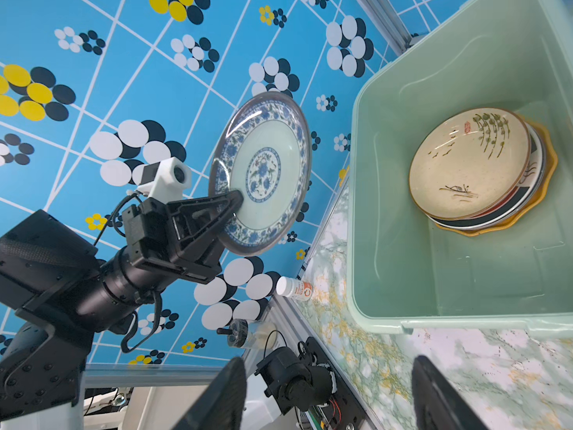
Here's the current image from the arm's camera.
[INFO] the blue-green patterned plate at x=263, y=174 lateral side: Left.
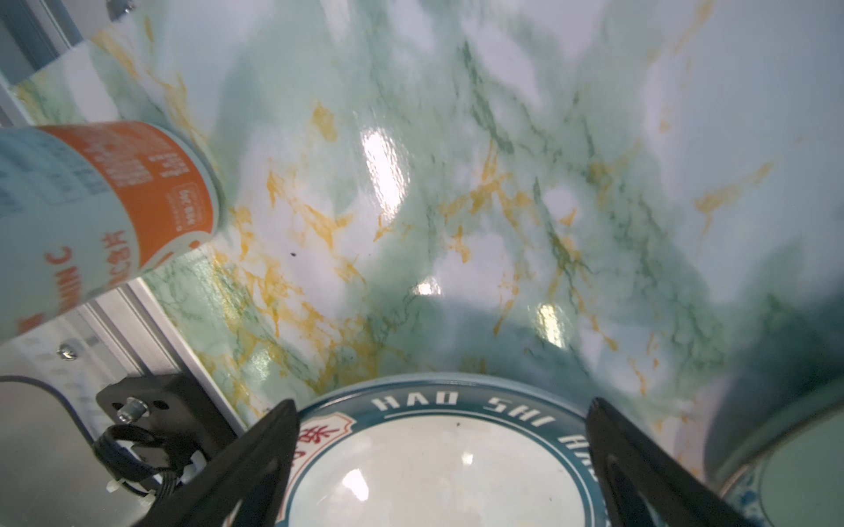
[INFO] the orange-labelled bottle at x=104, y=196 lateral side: Left.
